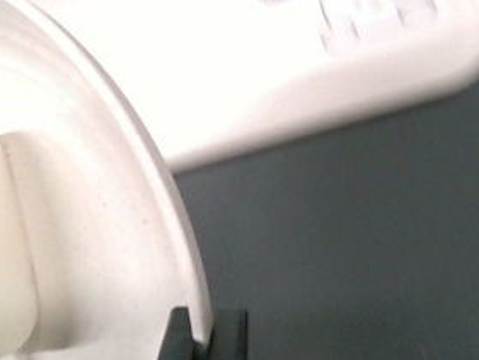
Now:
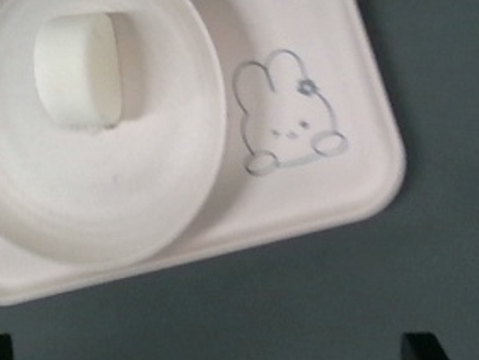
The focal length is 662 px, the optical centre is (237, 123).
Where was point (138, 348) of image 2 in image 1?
hidden
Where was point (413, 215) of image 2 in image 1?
out of view
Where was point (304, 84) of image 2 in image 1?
out of view
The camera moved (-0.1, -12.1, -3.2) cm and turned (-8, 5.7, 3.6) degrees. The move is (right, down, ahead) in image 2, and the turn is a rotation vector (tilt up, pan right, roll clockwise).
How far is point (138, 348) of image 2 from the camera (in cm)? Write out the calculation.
In image 1: hidden, so can't triangulate
Estimated depth: about 41.1 cm
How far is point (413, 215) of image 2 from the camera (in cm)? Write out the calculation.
In image 1: out of view, so can't triangulate
Estimated depth: about 34.9 cm
